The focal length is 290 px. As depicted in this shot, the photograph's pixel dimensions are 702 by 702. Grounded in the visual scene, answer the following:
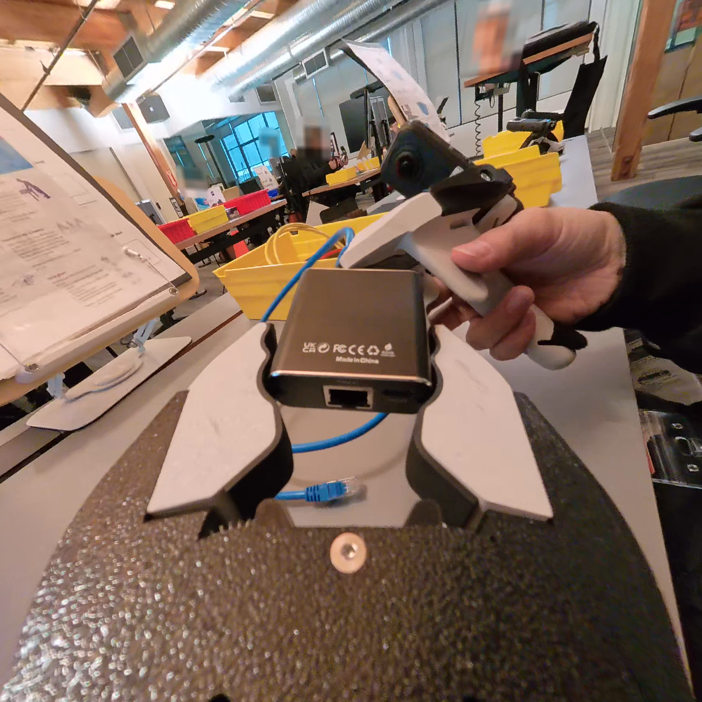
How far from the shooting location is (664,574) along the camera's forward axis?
0.461 feet

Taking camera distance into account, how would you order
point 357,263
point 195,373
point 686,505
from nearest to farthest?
point 357,263 → point 686,505 → point 195,373

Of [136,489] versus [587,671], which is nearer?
[587,671]

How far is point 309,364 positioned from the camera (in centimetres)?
9.5

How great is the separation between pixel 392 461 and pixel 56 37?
6.645 metres

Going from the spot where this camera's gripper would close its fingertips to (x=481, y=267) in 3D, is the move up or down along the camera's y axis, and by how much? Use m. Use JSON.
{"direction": "up", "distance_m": 0.030}

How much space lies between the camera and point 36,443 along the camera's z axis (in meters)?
0.399

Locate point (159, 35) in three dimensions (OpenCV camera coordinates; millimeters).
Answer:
(-2416, -3985, 3717)

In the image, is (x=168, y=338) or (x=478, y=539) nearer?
(x=478, y=539)

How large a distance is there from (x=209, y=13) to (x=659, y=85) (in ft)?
17.275

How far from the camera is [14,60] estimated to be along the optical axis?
4.103 metres

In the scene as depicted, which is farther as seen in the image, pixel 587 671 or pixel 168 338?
pixel 168 338

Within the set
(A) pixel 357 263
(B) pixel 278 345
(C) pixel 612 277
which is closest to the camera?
(B) pixel 278 345

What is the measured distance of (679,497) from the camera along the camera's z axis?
0.678 feet

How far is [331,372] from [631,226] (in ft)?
0.704

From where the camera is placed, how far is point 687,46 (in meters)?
3.246

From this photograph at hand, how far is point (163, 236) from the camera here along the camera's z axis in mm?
501

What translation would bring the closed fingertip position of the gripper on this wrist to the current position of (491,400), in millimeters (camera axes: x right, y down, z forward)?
(41, 25, -58)

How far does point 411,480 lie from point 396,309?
0.059 m

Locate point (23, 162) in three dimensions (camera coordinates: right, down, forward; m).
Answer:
(-0.450, -0.259, 0.405)

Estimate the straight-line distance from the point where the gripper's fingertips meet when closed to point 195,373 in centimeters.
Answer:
38.3

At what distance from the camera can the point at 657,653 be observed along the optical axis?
0.042m

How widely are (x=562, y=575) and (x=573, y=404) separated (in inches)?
8.84

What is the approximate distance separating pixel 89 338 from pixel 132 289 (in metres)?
0.098

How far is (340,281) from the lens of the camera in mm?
121

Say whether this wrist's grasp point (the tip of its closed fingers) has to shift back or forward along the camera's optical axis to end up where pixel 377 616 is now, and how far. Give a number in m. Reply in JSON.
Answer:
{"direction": "back", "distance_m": 0.101}

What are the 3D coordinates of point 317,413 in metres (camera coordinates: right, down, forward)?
(-0.034, 0.063, 0.298)
